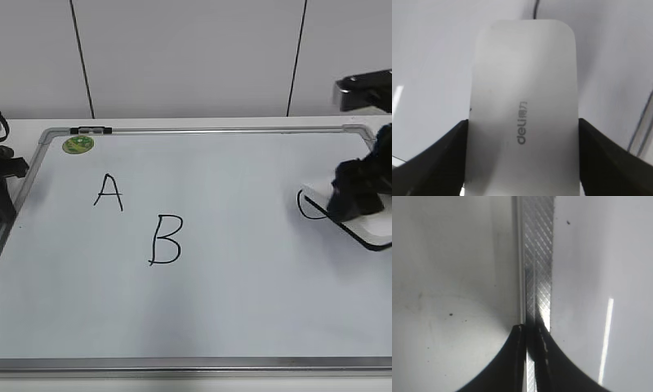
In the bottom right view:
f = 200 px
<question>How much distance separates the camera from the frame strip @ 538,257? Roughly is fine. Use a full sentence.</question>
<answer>From the lens, the frame strip @ 538,257 is about 0.11 m away.</answer>
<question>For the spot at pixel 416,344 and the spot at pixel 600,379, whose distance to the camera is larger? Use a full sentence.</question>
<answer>Seen from the camera, of the spot at pixel 416,344 and the spot at pixel 600,379 the further one is the spot at pixel 600,379.</answer>
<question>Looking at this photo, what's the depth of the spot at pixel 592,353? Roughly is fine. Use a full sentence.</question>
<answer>Seen from the camera, the spot at pixel 592,353 lies at a depth of 0.14 m.</answer>
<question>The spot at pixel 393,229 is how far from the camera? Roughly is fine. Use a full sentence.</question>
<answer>The distance from the camera to the spot at pixel 393,229 is 0.10 m.</answer>
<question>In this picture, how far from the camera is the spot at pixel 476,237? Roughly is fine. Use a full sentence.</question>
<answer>In camera coordinates, the spot at pixel 476,237 has a depth of 0.11 m.</answer>
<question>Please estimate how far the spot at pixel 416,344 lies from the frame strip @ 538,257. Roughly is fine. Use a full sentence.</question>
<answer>The vector from the spot at pixel 416,344 to the frame strip @ 538,257 has a length of 0.09 m.</answer>
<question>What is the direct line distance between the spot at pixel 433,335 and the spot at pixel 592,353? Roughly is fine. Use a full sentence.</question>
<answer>The actual distance between the spot at pixel 433,335 and the spot at pixel 592,353 is close to 0.11 m.</answer>
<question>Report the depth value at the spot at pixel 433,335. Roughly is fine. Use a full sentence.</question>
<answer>From the lens, the spot at pixel 433,335 is about 0.12 m away.</answer>
